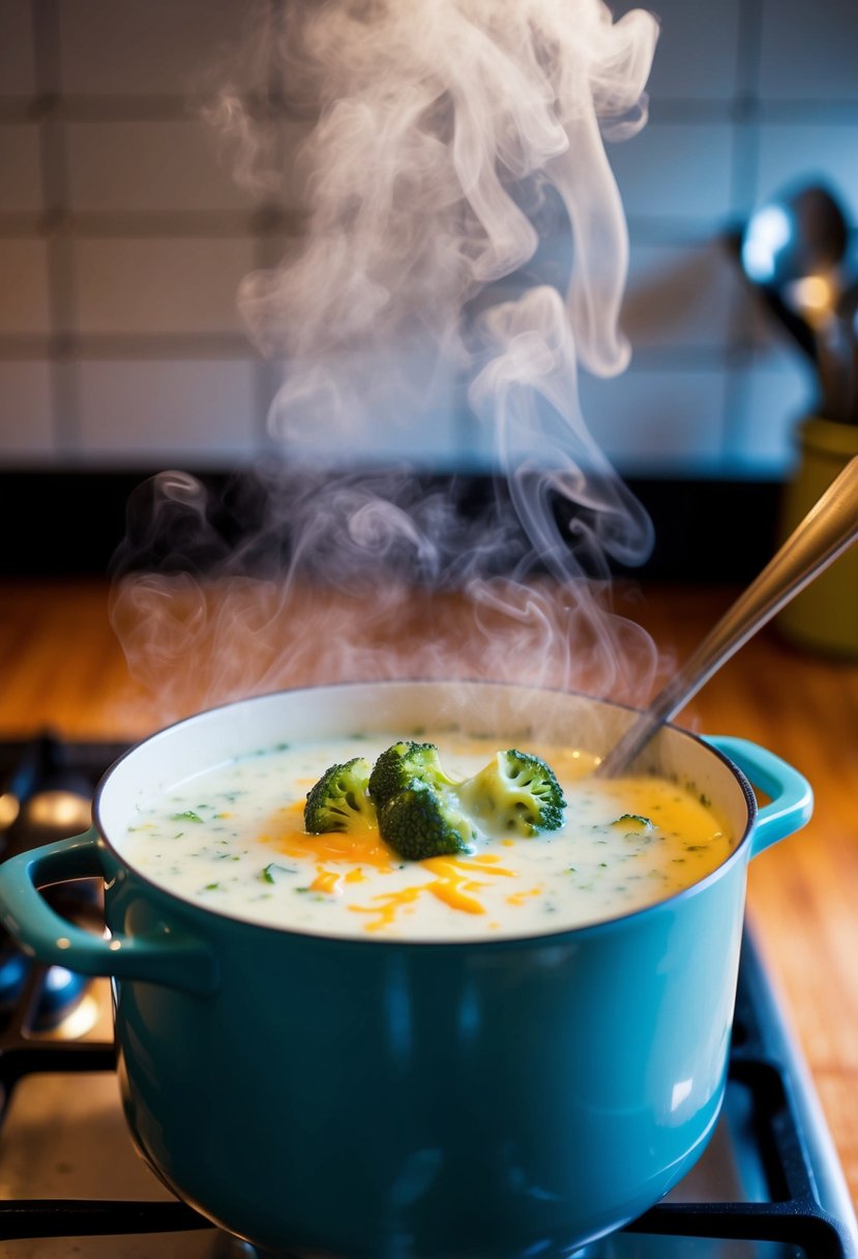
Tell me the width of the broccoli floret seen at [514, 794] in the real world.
3.4 cm
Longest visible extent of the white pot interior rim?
20.8 cm
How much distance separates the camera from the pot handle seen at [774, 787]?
66.4 cm
